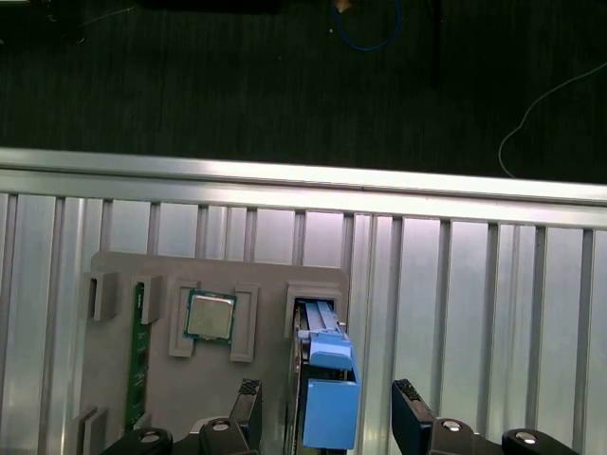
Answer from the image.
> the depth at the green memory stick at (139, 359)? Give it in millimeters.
Depth: 279 mm.
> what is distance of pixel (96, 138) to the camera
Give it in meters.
I'd estimate 1.142 m.
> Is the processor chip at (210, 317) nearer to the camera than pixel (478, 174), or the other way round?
Pretty sure it's the processor chip at (210, 317).
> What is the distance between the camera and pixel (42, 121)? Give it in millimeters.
Its depth is about 1143 mm.
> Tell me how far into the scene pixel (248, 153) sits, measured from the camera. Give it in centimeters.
Pixel (248, 153) sits about 113.7 cm away.
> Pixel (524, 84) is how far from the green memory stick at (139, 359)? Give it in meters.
It's about 1.295 m.
